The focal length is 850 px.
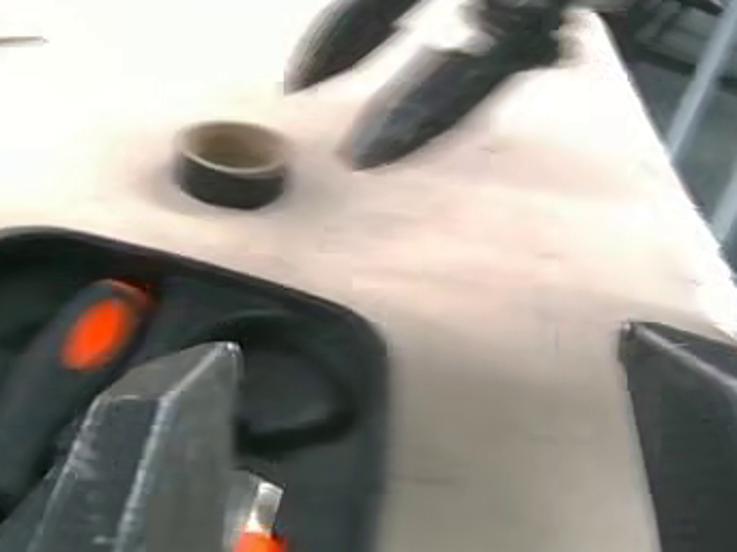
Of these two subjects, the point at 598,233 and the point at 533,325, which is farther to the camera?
the point at 598,233

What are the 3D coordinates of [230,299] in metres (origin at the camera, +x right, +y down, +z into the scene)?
(-0.042, 0.007, 0.258)

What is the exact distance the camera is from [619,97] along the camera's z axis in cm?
53.9

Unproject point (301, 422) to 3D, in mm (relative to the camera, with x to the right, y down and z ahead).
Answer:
(-19, 41, 235)

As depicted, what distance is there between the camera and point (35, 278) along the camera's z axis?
25.8cm

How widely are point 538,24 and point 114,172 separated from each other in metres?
0.17

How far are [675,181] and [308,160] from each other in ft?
0.67

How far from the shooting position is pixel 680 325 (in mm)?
343

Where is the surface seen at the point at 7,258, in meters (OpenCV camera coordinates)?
(-0.110, -0.005, 0.256)

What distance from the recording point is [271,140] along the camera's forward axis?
36.5 centimetres

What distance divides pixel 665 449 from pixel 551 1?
0.743 feet

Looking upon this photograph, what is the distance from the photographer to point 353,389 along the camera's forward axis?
0.25m

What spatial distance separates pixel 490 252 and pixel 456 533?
15.3 cm

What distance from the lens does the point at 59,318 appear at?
9.29 inches

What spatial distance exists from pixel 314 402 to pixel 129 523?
7.15 inches

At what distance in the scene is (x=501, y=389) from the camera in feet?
0.94

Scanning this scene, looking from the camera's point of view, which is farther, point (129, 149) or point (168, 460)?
point (129, 149)

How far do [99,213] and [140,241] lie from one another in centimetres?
2.2

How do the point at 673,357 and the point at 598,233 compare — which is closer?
the point at 673,357

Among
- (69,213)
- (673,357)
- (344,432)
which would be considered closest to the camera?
(673,357)

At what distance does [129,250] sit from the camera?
25.7 centimetres

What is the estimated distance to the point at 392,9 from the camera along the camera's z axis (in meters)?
0.33

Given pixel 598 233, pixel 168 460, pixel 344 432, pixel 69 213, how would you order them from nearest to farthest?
1. pixel 168 460
2. pixel 344 432
3. pixel 69 213
4. pixel 598 233
